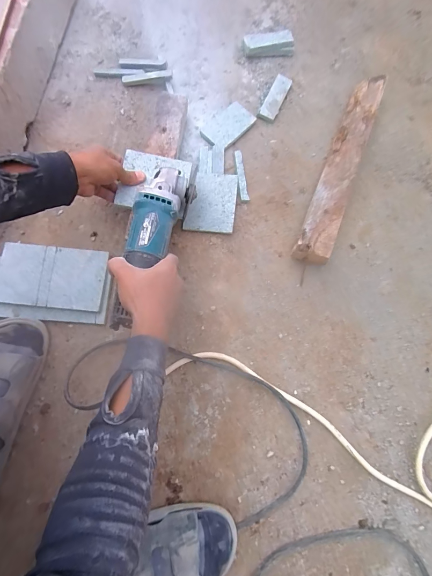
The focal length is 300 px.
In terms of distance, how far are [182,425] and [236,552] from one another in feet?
0.609

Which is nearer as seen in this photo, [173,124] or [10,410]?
[10,410]

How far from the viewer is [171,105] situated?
0.545m

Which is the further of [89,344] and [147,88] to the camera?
[147,88]

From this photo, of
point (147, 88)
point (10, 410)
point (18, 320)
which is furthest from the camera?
point (147, 88)

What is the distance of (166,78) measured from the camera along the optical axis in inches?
23.14

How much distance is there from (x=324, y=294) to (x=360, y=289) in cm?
6.4

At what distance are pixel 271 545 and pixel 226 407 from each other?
19.6 centimetres

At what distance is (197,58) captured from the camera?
0.635 m

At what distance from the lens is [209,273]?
520 mm

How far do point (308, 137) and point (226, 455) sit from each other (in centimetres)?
58.7

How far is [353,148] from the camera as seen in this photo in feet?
1.763

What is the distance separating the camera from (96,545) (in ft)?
0.727

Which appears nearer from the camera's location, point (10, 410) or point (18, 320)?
point (10, 410)

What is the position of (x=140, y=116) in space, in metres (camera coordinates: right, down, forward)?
(-0.147, -0.338, 0.597)

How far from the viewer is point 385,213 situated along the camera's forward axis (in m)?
0.557

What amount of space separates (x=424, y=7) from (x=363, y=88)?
312mm

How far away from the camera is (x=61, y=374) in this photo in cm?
48.3

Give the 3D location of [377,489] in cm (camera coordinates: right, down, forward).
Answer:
(24.1, 30.0, 45.0)

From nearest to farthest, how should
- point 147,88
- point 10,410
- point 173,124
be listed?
point 10,410 < point 173,124 < point 147,88

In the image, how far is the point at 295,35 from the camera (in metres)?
0.651

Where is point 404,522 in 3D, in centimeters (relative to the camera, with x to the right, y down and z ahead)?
(27.5, 34.2, 44.0)

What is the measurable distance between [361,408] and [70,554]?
422 millimetres
